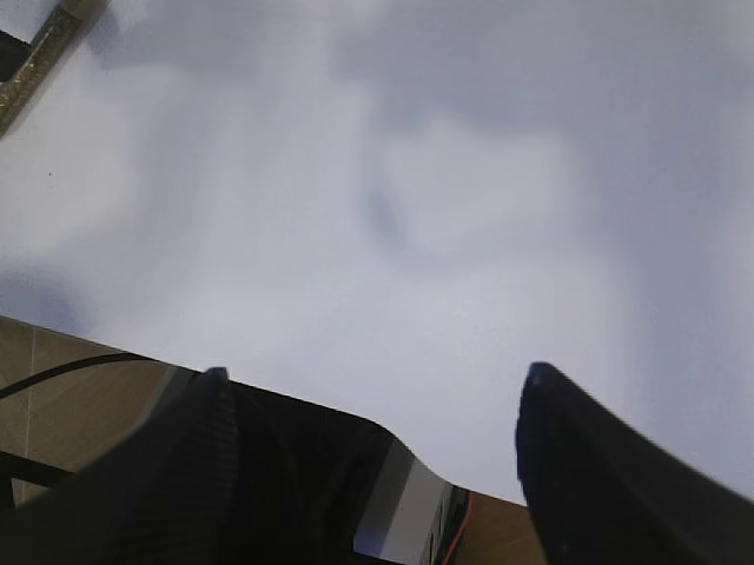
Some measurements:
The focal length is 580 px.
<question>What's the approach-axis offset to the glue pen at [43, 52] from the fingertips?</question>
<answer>The glue pen at [43, 52]: 9.7 in.</answer>
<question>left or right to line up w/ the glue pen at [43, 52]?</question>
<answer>That's left.</answer>
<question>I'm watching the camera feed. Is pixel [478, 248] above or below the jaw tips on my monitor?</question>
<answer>In the shot, pixel [478, 248] is above the jaw tips.</answer>
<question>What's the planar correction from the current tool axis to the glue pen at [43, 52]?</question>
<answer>You'd move 7.0 in left and 1.8 in up.</answer>
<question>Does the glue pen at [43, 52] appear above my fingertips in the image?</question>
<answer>Yes.</answer>
